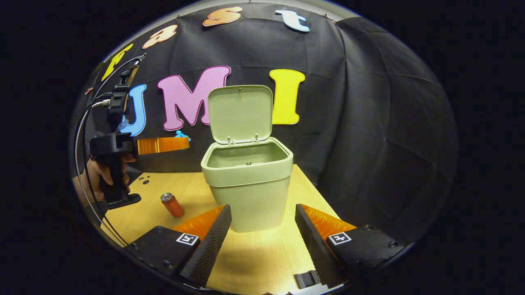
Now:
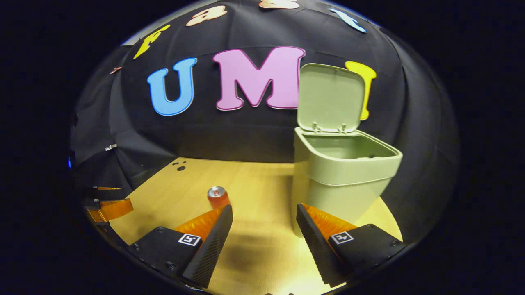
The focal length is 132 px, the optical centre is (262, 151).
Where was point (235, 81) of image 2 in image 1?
[175, 105]
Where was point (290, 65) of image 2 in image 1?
[217, 84]
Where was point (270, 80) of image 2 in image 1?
[202, 101]
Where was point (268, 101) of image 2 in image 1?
[202, 120]
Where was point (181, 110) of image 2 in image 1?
[138, 132]
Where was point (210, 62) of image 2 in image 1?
[156, 88]
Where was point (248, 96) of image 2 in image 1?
[186, 117]
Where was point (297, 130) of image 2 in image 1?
[212, 145]
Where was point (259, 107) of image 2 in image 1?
[196, 125]
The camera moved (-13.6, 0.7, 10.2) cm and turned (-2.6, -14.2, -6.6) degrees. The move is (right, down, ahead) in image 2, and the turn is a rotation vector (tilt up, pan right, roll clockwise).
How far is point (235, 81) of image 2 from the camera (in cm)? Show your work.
In image 1: (175, 105)
Lens distortion: too large to triangulate
Depth ≈ 43.4 cm
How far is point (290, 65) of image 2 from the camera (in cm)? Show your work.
In image 1: (217, 84)
Lens distortion: too large to triangulate
Depth ≈ 38.0 cm
